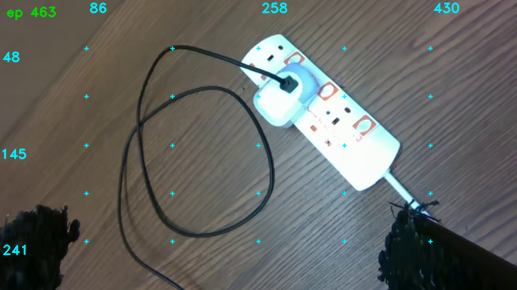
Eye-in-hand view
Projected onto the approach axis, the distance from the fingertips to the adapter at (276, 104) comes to 26 centimetres.
